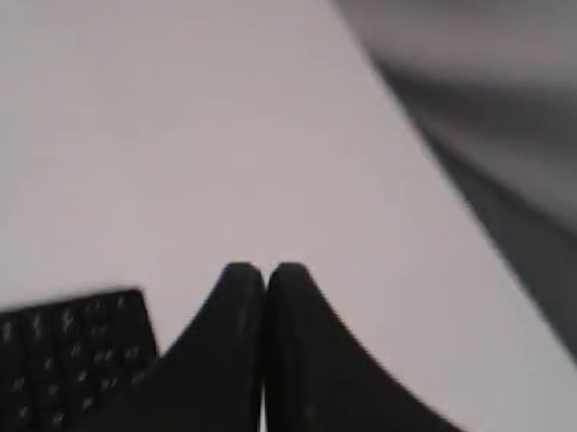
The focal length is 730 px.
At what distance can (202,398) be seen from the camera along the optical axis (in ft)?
0.25

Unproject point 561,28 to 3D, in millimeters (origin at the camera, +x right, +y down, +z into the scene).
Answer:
(303, -209, 819)

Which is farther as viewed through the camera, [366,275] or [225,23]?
[225,23]

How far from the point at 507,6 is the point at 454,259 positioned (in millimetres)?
345

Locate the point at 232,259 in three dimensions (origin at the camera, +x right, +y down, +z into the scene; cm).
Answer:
(-4.7, 3.6, 61.7)

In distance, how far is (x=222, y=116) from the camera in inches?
28.79

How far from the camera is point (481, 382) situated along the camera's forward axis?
620 mm

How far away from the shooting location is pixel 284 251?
0.64 meters

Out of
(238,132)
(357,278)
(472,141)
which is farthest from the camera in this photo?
(472,141)

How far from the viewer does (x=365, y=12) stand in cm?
105.7

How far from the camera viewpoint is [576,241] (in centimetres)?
88.5

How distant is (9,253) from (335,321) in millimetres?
506

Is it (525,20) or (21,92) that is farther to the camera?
(525,20)

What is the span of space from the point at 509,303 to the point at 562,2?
1.150 ft

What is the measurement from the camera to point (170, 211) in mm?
630

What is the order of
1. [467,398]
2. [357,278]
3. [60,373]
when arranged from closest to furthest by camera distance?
[60,373]
[467,398]
[357,278]

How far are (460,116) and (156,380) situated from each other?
3.071 ft

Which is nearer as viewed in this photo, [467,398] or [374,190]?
[467,398]

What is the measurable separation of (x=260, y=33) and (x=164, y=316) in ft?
1.36

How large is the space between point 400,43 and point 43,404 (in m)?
0.72

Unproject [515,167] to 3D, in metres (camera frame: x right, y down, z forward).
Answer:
(0.282, -0.062, 0.928)

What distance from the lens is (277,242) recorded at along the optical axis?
64.5 centimetres

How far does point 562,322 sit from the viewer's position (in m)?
0.93
